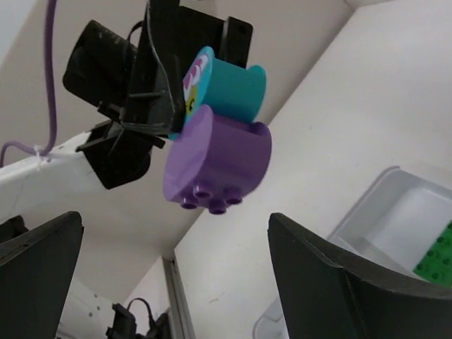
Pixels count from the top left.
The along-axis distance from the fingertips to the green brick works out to 0.056 meters.
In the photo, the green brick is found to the right of the gripper.
